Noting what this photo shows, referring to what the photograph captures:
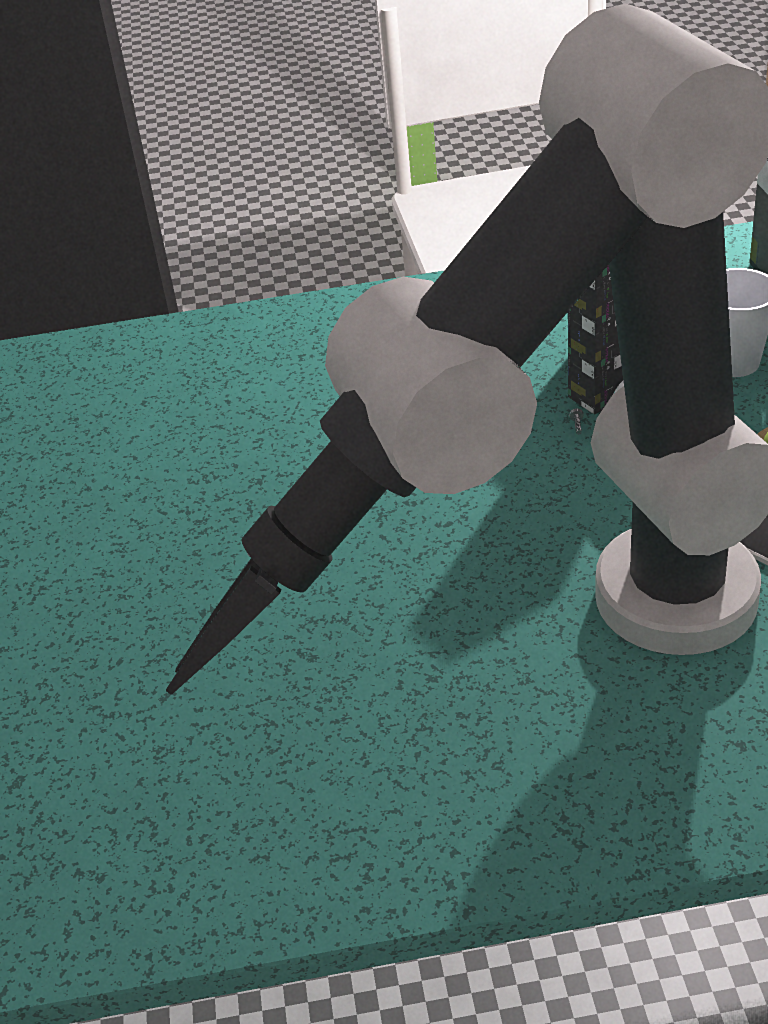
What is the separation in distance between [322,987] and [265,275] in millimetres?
1921

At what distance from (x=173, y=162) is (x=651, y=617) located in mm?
3032

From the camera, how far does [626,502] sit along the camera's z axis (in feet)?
4.458

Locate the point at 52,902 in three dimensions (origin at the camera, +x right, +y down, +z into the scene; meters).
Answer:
(-0.253, 0.299, 1.071)

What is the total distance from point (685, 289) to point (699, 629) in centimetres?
32.8

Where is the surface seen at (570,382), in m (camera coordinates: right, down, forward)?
(0.197, -0.137, 1.477)

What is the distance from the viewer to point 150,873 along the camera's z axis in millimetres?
1083

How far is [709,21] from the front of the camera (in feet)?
14.140

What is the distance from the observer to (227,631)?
1011mm

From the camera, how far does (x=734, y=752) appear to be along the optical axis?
112.1 centimetres

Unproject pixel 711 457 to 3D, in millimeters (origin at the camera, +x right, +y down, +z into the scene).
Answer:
(251, -42, 1071)

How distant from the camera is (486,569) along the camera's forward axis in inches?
51.39

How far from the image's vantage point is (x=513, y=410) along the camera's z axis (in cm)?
95.4

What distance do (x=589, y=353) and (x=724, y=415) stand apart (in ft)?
1.184

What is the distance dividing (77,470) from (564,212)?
0.729 meters

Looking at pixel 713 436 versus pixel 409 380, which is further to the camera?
pixel 713 436

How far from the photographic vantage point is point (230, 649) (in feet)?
4.123

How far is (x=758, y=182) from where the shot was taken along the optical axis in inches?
62.44

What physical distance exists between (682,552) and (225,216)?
2.699 metres

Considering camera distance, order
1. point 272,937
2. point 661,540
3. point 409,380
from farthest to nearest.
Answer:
1. point 661,540
2. point 272,937
3. point 409,380

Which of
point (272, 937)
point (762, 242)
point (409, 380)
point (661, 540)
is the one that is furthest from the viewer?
point (762, 242)

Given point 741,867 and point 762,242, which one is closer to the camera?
point 741,867
